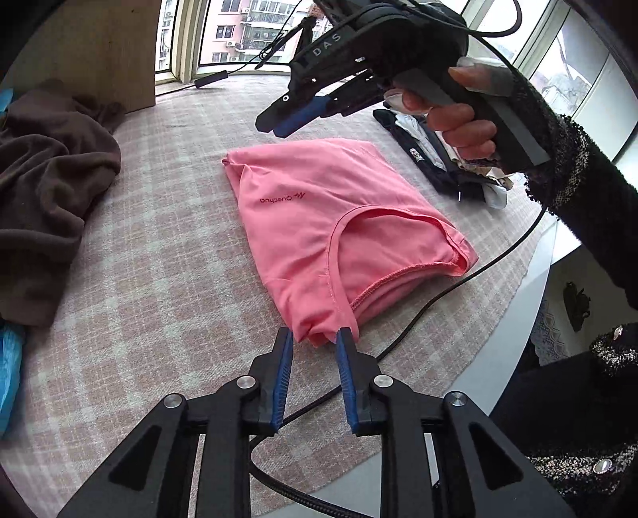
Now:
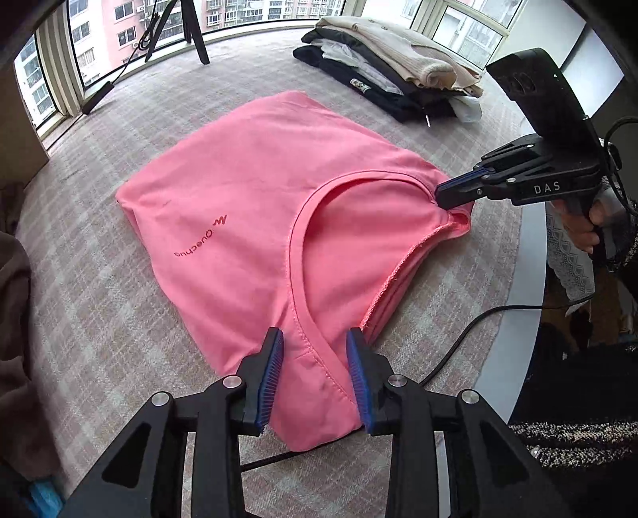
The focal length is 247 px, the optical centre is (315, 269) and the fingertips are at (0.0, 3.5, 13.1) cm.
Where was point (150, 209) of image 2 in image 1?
[254, 172]
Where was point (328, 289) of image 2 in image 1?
[352, 259]
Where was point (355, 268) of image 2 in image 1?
[373, 258]
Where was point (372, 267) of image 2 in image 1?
[384, 263]
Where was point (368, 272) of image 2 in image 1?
[380, 264]
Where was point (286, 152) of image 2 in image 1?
[352, 177]
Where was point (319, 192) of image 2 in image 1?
[365, 207]
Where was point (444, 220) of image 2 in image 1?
[447, 260]
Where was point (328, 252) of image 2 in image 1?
[359, 242]
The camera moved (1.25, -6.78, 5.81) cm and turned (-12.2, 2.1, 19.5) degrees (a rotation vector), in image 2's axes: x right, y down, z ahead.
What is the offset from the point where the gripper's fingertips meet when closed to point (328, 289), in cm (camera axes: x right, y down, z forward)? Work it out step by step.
Match in image 1: (352, 259)
Lens distortion: small
With the camera's turn undone = (352, 259) rotated by (12.2, -2.1, -19.5) degrees = (329, 195)
Shift in y = 195 - 289 = -94 px
Pixels from centre = 195 - 269 = -74 px
Depth = (focal length × move down - pixels from centre × move ahead) / shift = (247 × (-6.78) - (-74) × 5.81) / (-94) = (-1674.66 - (-429.94)) / (-94) = -1244.72 / (-94) = 13.2 cm
Right of the camera = (x - centre x) × depth / focal length = (328 - 315) × 13.2 / 247 = 0.7 cm
Down from the camera = (y - centre y) × depth / focal length = (289 - 269) × 13.2 / 247 = 1.1 cm
Offset = (right, down, depth) - fingertips = (0.7, 1.1, 13.2) - (0.0, 3.5, 13.1) = (0.7, -2.4, 0.1) cm
Between the fingers? no
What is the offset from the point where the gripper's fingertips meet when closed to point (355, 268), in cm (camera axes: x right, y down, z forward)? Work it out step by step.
Match in image 1: (373, 258)
Lens distortion: small
With the camera's turn undone = (373, 258) rotated by (12.2, -2.1, -19.5) degrees = (350, 187)
Shift in y = 187 - 268 = -81 px
Pixels from centre = 187 - 269 = -82 px
Depth = (focal length × move down - pixels from centre × move ahead) / shift = (247 × (-6.78) - (-82) × 5.81) / (-81) = (-1674.66 - (-476.42)) / (-81) = -1198.24 / (-81) = 14.8 cm
Right of the camera = (x - centre x) × depth / focal length = (355 - 315) × 14.8 / 247 = 2.4 cm
Down from the camera = (y - centre y) × depth / focal length = (268 - 269) × 14.8 / 247 = -0.1 cm
Offset = (right, down, depth) - fingertips = (2.4, -0.1, 14.8) - (0.0, 3.5, 13.1) = (2.4, -3.6, 1.7) cm
Between the fingers? no
